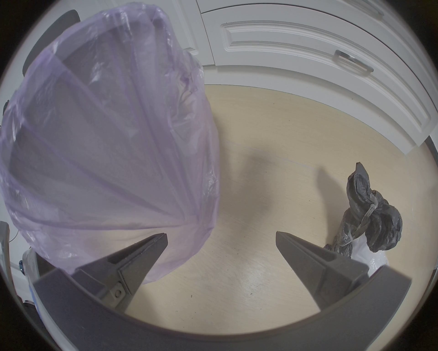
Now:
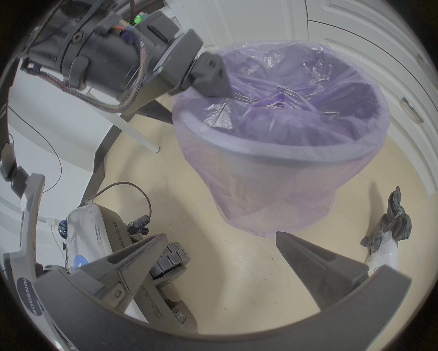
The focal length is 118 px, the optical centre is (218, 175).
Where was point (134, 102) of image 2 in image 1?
moved
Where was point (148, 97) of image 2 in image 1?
moved
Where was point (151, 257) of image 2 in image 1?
on the gripper
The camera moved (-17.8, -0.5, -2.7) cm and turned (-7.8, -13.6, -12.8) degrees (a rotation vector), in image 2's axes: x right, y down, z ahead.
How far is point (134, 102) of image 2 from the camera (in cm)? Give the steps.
Match in image 1: it moved, so can't triangulate
Depth by eye ≈ 6.4 cm
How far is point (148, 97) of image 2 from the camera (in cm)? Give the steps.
Match in image 1: it moved, so can't triangulate
Depth by eye ≈ 6.2 cm
